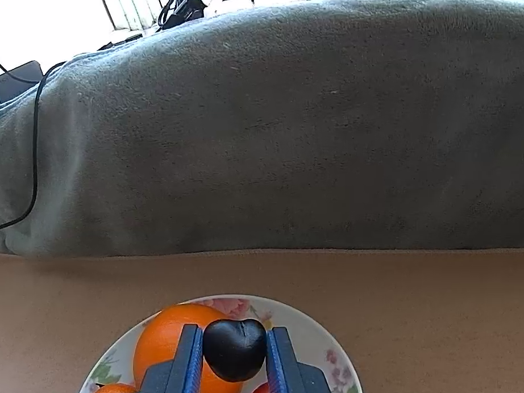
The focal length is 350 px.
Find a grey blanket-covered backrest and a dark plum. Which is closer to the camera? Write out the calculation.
Grey blanket-covered backrest: at (341, 128), depth ≈ 18.6 cm
Dark plum: at (234, 355), depth ≈ 11.9 cm
Compare the depths: 11.9 < 18.6
Closer to the camera: dark plum
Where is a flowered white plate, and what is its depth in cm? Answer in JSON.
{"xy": [308, 327], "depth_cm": 20.3}
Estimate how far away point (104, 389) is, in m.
0.192
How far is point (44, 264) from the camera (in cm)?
39.2
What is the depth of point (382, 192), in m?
0.210
